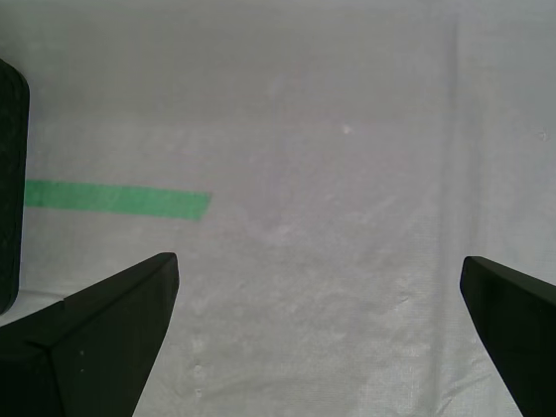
(1) Which of pixel (85, 335) or pixel (165, 362) is the shorter distance from the camera?
Solution: pixel (85, 335)
(2) i need the depth for pixel (250, 85)
Solution: roughly 26.9 cm
(3) How far from the camera would you say pixel (234, 35) is?
Solution: roughly 27.0 cm
(4) What's the additional depth of pixel (317, 229) compared with pixel (530, 332)?
Solution: roughly 18.7 cm
(5) If I drew a straight line from pixel (250, 85) to pixel (85, 335), how long would it be?
Solution: roughly 23.0 cm
(6) So how far away from us is pixel (419, 385) in this picture?
Solution: roughly 26.3 cm
(7) How far from pixel (419, 385) is pixel (234, 35)?
Solution: roughly 27.7 cm
